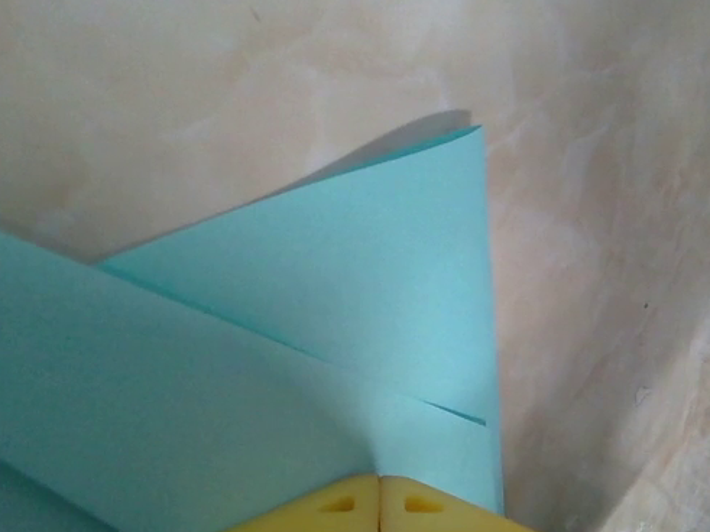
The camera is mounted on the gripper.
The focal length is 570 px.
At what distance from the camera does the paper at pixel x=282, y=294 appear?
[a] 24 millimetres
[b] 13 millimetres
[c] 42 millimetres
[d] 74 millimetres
d

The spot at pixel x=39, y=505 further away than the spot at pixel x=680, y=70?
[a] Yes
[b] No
b

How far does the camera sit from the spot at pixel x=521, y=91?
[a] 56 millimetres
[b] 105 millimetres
b

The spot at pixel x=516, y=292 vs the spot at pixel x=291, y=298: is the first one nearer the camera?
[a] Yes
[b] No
b

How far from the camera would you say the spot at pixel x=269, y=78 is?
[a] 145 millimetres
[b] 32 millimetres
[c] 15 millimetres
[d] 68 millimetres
d

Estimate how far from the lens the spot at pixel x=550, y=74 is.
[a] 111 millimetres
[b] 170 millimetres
a

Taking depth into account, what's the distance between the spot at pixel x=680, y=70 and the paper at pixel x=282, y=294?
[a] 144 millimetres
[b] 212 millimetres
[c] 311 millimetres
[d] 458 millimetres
a

